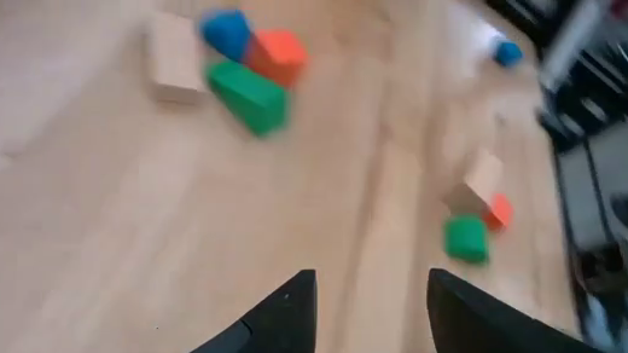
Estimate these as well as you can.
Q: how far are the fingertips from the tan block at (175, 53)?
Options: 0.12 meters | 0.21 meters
0.21 meters
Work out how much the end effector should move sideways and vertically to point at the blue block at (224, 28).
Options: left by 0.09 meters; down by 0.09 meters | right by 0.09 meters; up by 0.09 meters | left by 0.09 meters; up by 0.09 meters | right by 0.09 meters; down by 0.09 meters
left by 0.09 meters; up by 0.09 meters
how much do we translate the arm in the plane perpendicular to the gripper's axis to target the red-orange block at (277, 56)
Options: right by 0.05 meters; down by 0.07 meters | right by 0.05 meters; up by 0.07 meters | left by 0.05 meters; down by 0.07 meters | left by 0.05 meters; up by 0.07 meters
left by 0.05 meters; up by 0.07 meters
